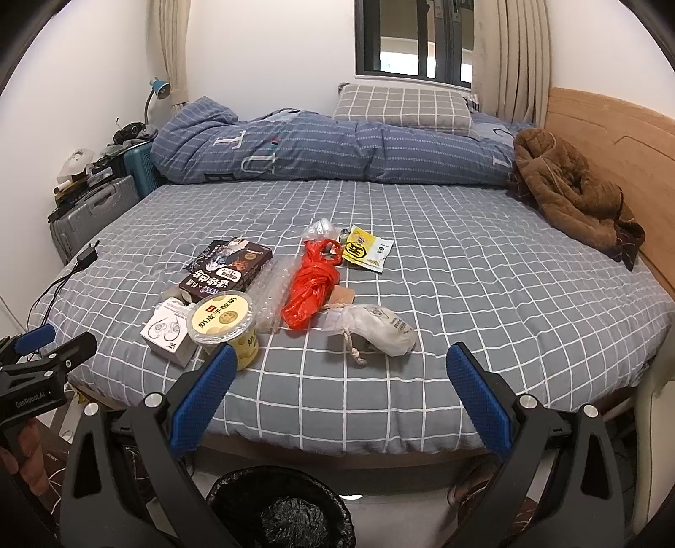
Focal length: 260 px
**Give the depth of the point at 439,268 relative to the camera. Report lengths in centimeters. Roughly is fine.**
~46 centimeters.

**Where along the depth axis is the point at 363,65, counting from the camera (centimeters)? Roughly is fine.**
~103 centimeters.

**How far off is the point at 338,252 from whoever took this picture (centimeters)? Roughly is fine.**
~47 centimeters.

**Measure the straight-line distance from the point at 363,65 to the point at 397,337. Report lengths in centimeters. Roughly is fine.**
~140 centimeters.

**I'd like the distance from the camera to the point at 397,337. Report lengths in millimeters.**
~275 millimeters.

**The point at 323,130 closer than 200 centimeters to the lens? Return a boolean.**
True

